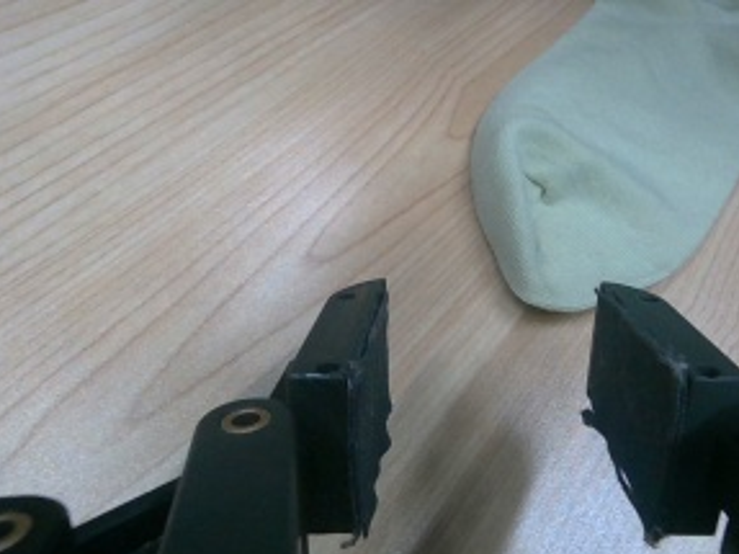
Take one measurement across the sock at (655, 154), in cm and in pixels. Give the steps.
Real size ≈ 7.2 cm
Edges: (542, 59), (717, 207)
Apparent size = √((717 - 542)² + (207 - 59)²) = 229 px
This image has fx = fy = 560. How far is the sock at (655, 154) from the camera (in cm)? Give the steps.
Distance = focal length × real size / apparent size = 560 × 7.2 / 229 = 17.6 cm
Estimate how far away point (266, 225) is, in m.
0.136
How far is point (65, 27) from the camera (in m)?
0.156
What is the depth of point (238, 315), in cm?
12.2
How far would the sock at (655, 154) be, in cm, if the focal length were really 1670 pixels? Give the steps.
Distance = focal length × real size / apparent size = 1670 × 7.2 / 229 = 52.5 cm
